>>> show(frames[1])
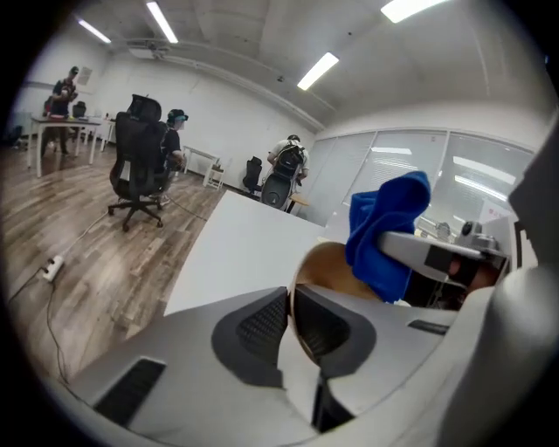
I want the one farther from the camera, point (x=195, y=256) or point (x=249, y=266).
point (x=249, y=266)
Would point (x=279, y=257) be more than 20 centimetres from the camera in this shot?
yes
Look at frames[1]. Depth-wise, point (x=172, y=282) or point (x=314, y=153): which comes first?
point (x=172, y=282)
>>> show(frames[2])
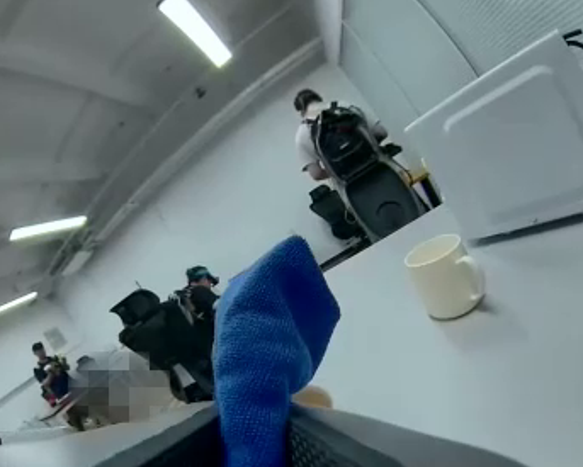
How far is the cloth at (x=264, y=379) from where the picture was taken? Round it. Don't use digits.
eight centimetres
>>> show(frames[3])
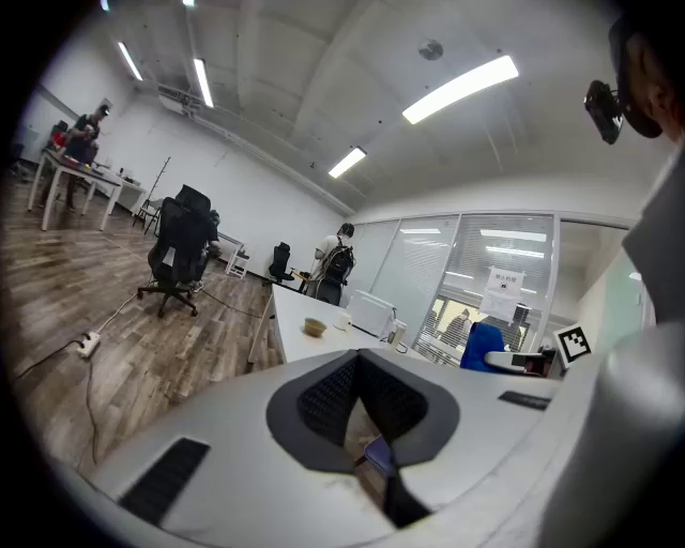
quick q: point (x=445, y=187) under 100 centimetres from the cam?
no
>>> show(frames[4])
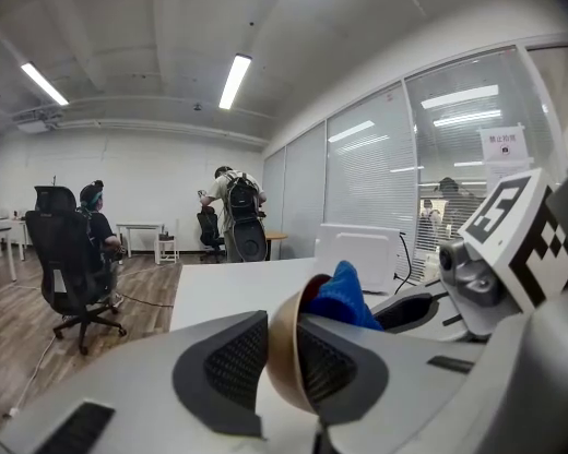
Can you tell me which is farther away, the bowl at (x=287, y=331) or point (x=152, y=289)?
point (x=152, y=289)
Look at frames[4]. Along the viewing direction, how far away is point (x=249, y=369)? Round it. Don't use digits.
eight centimetres
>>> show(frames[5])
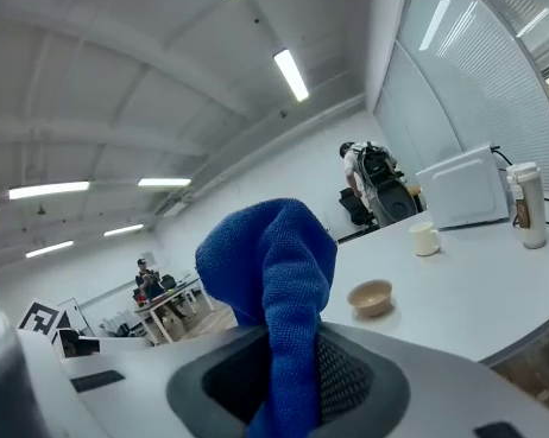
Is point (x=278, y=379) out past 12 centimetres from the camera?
no
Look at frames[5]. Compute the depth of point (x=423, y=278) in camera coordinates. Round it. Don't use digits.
thirty-seven centimetres
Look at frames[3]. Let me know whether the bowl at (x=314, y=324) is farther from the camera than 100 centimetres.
no
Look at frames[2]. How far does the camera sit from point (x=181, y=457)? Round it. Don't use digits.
six centimetres
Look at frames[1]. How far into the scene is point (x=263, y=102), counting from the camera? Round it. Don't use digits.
two hundred seventy-three centimetres
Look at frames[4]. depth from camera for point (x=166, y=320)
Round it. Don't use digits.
one hundred eighteen centimetres
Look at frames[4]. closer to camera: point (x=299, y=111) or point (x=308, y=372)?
point (x=308, y=372)
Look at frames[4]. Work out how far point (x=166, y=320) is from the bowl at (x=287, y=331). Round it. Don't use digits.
one hundred seventy-three centimetres
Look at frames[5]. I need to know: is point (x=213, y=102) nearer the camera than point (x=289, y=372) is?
no
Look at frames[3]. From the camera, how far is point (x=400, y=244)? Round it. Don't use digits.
two hundred fifty-seven centimetres
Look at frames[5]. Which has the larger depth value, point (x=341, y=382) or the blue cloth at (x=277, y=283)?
the blue cloth at (x=277, y=283)
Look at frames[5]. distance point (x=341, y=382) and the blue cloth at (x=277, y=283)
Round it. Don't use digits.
six centimetres
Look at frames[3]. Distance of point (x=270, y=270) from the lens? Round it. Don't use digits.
three hundred thirty-eight centimetres
